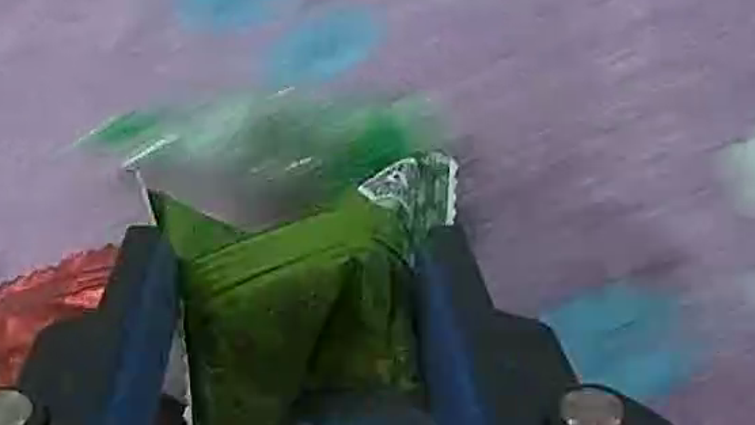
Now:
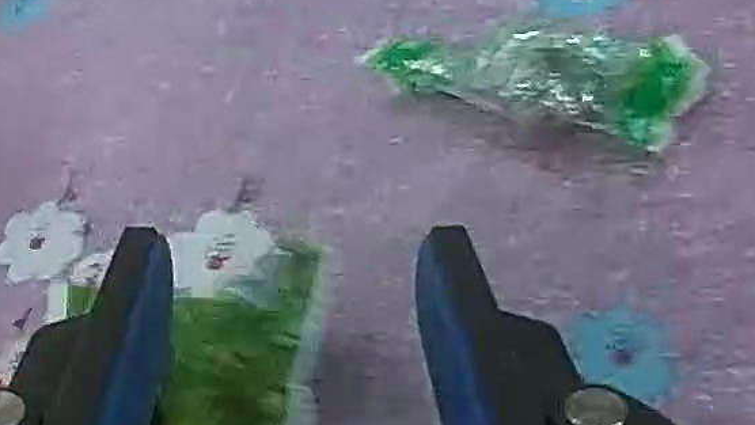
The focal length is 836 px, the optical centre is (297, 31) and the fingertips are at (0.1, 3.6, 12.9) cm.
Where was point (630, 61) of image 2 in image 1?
[348, 130]
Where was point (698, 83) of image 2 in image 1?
[432, 150]
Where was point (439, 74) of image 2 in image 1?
[160, 148]
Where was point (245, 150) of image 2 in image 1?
out of view
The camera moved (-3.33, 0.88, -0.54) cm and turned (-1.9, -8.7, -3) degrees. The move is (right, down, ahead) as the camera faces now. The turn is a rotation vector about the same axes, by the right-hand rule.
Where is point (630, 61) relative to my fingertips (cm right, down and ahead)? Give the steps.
Match in image 1: (348, 130)
Lens distortion: too large to triangulate
Depth by eye ≈ 15.4 cm
Right of the camera ≈ 6.5 cm
Down from the camera ≈ 0.6 cm
From the fingertips = (right, down, depth) − fingertips = (6.5, 0.6, 15.4) − (0.1, 3.6, 12.9) = (6.4, -3.0, 2.5) cm
Between the fingers? no
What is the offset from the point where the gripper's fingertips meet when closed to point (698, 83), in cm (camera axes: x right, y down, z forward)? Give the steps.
Match in image 1: (432, 150)
Lens distortion: too large to triangulate
Depth by eye ≈ 15.5 cm
Right of the camera ≈ 8.1 cm
Down from the camera ≈ 1.0 cm
From the fingertips = (right, down, depth) − fingertips = (8.1, 1.0, 15.5) − (0.1, 3.6, 12.9) = (8.0, -2.6, 2.6) cm
Between the fingers? no
